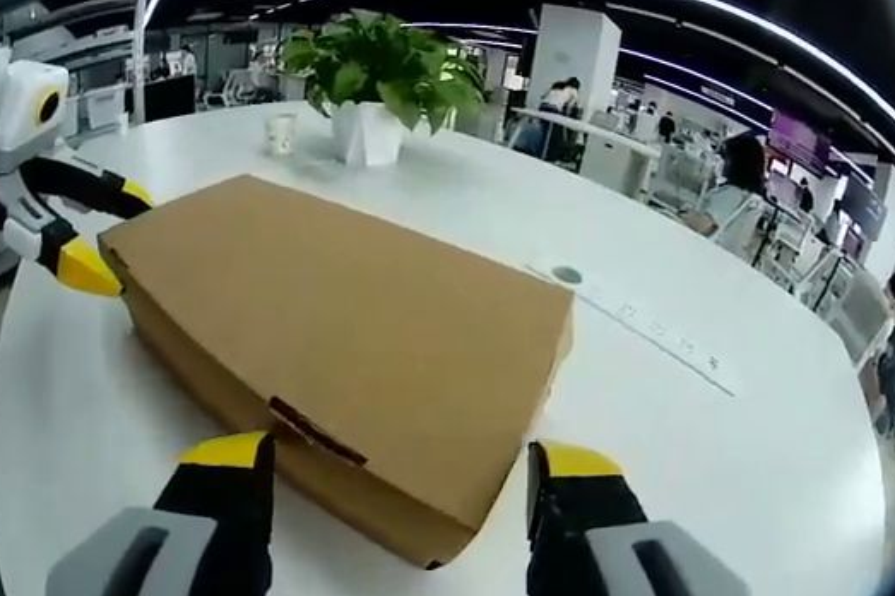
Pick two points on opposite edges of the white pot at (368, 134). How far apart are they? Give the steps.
Physical size: about 13.4 cm
Edge pixels: (334, 134), (403, 134)
Apparent size = 403 - 334 = 69 px
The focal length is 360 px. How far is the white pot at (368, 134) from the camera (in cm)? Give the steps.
Distance = focal length * physical size / apparent size = 360 * 13.4 / 69 = 69.9 cm
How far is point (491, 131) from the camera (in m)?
4.813
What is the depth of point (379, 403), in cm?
11.5
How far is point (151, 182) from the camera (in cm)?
54.1
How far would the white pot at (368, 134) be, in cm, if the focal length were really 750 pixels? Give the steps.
Distance = focal length * physical size / apparent size = 750 * 13.4 / 69 = 145.7 cm
